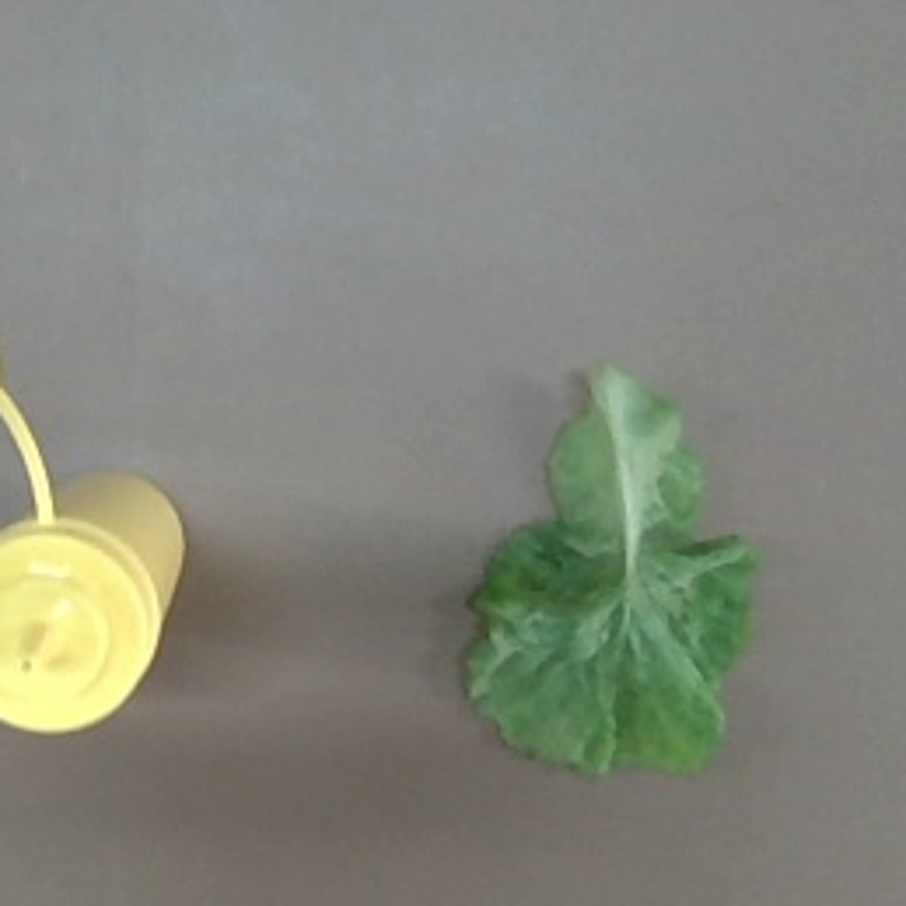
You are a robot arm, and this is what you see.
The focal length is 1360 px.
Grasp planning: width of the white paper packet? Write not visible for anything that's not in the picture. not visible
